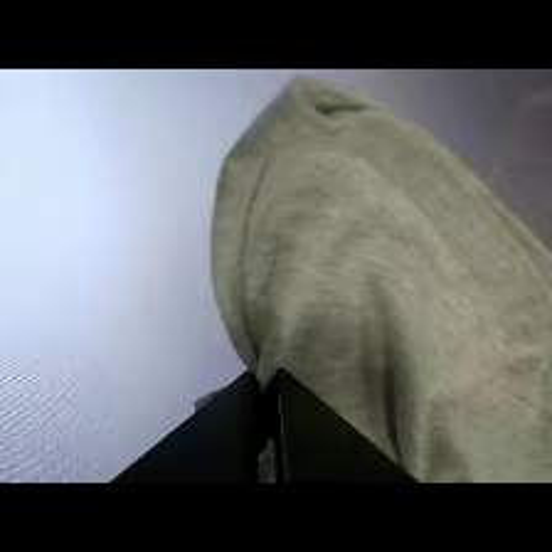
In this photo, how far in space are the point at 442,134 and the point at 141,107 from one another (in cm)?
11.3

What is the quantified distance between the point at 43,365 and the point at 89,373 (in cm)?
1.3

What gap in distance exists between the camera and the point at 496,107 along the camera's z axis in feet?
0.732

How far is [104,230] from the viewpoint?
152 mm

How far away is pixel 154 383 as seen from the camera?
16.9 cm

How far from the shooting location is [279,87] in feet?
0.561

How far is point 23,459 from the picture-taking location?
6.07 inches

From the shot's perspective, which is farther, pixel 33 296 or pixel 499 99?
pixel 499 99

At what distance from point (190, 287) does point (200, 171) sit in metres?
0.033

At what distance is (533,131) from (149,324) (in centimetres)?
17.5

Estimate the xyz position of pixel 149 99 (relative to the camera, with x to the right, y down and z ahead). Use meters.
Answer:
(-0.028, -0.048, 0.151)

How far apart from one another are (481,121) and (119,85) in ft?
0.457

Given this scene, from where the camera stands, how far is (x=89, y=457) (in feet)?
0.537

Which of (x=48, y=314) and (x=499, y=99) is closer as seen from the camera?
(x=48, y=314)

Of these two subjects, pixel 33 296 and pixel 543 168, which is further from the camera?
pixel 543 168

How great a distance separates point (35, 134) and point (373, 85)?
107 millimetres

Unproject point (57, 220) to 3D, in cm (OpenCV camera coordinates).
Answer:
(-4.9, -1.6, 14.5)

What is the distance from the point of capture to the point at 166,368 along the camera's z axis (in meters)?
0.170

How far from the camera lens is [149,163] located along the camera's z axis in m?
0.155

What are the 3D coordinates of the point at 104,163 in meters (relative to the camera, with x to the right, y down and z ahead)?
(-0.038, -0.031, 0.149)

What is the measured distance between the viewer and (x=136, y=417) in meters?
0.169
